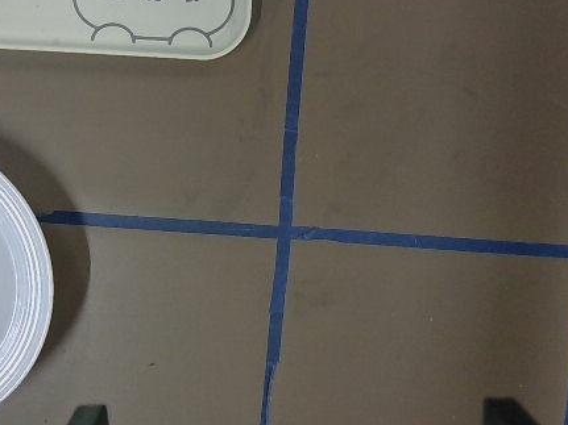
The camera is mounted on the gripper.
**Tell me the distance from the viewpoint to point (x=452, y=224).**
46.9cm

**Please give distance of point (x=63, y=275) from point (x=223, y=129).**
16.4cm

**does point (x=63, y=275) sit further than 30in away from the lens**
No

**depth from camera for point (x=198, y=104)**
44.4cm

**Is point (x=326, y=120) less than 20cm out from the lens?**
No

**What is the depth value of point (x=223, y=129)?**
44.8cm

